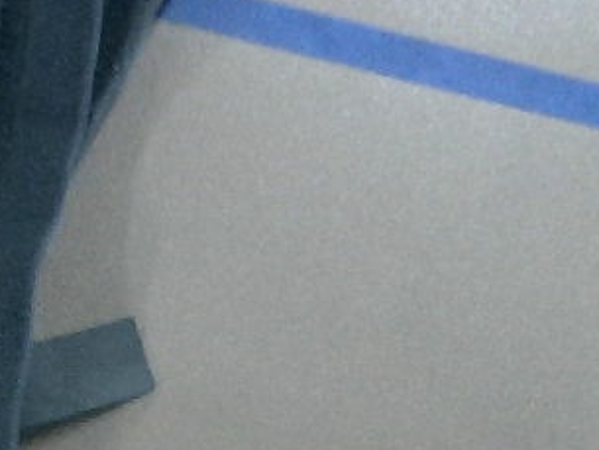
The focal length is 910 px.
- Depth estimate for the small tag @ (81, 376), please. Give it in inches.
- ~7.0 in
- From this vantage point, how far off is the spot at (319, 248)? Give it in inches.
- ~7.7 in
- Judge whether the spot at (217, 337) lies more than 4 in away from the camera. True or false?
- True
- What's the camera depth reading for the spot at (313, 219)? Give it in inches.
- ~7.7 in
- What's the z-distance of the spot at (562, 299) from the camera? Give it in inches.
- ~8.0 in
